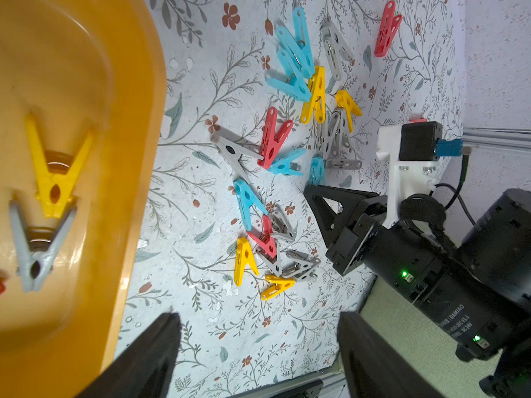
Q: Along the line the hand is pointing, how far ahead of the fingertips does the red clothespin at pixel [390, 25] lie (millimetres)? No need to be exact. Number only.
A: 297
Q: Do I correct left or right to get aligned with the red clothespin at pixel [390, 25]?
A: right
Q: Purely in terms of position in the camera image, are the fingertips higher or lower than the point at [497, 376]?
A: higher
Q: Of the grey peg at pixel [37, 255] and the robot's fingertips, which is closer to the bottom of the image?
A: the robot's fingertips
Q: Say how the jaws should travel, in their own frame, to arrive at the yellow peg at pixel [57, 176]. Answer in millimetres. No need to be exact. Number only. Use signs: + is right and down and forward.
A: (-124, -38, 63)
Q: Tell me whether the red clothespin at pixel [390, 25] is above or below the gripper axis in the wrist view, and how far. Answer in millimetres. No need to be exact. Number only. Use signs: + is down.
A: -146
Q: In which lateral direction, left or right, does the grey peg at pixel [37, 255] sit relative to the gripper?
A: left
